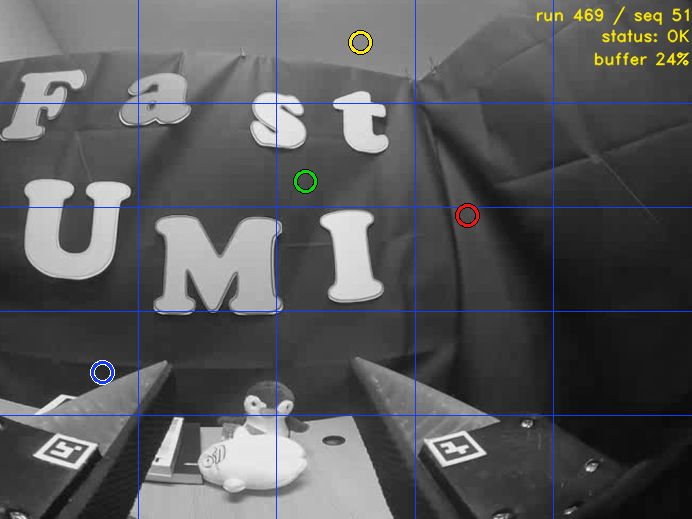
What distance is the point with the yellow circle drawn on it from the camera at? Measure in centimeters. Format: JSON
{"value_cm": 230.8}
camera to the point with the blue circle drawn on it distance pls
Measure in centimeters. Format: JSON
{"value_cm": 72.8}
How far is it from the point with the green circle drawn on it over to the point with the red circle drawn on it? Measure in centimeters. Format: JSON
{"value_cm": 48.8}
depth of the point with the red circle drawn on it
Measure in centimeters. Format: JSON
{"value_cm": 89.9}
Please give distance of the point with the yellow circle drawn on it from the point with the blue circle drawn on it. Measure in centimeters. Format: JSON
{"value_cm": 296.0}
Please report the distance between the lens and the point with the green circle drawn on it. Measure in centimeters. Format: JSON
{"value_cm": 101.8}
